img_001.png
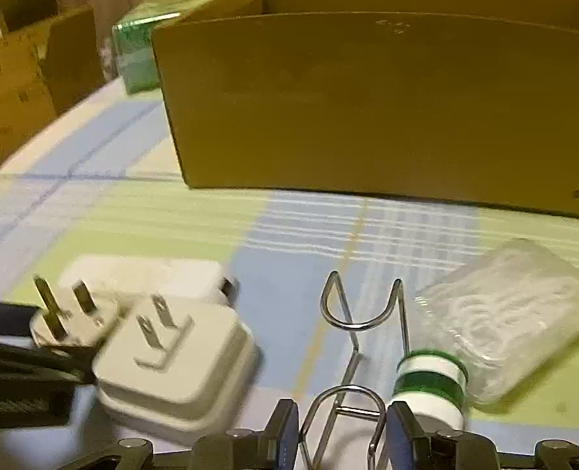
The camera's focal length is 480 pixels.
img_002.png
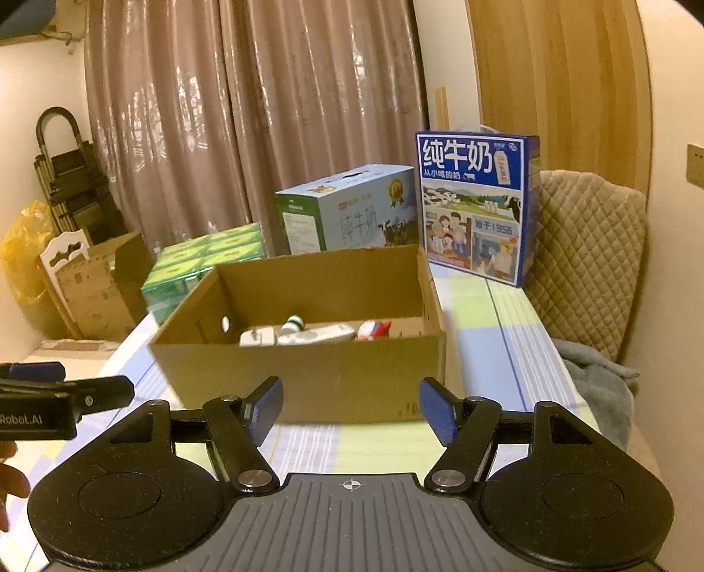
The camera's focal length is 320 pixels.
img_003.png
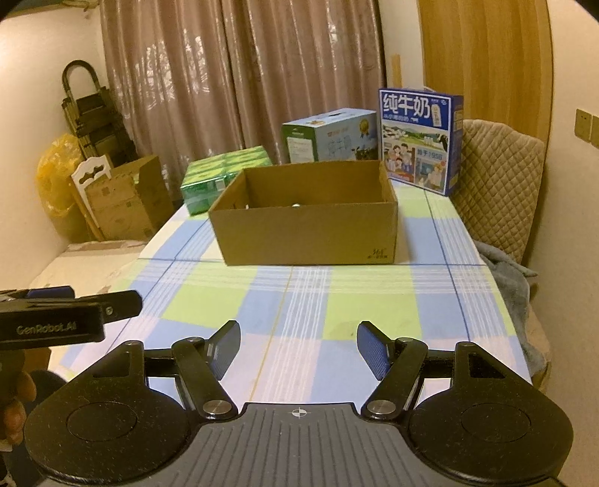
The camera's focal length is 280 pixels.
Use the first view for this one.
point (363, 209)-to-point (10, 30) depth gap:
47.7 inches.
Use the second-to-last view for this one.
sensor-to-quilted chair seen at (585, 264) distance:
24.6 inches.
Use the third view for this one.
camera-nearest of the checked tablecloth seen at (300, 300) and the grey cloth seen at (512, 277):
The checked tablecloth.
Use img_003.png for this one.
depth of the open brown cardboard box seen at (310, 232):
19.1 inches.
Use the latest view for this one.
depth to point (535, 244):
31.1 inches.
